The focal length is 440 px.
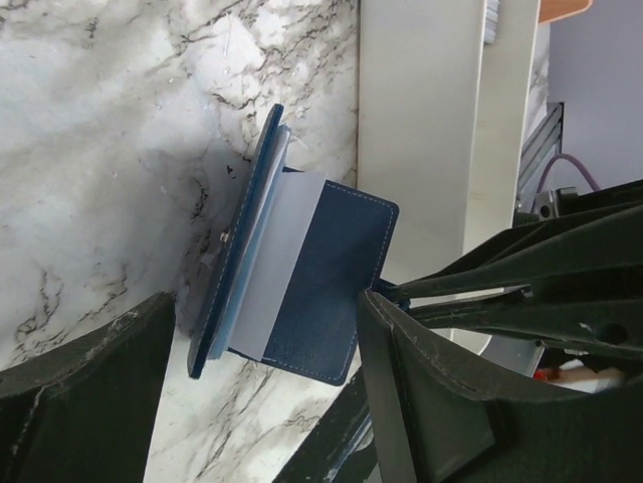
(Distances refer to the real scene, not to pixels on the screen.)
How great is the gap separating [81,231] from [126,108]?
0.052 m

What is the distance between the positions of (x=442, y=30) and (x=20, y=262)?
23.4 cm

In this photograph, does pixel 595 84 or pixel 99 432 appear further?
pixel 595 84

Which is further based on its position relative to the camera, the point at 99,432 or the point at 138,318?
the point at 138,318

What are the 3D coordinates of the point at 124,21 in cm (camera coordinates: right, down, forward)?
(-7.7, -8.5, 16.3)

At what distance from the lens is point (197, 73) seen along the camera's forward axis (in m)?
0.193

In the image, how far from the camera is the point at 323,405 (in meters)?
0.329

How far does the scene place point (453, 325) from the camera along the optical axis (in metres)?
0.186

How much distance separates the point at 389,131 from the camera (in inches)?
11.01

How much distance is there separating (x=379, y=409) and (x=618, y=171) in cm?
76.6

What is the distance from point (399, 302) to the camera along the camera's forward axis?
196 millimetres

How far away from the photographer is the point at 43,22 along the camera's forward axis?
0.141m

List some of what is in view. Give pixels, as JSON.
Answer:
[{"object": "holder", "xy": [331, 292]}]

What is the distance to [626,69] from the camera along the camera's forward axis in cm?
63.6

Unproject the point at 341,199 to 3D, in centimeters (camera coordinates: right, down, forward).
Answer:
(0.8, -1.8, 19.5)

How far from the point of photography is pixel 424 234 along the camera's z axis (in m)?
0.278

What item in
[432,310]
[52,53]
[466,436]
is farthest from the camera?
[432,310]

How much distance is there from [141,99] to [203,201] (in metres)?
0.055
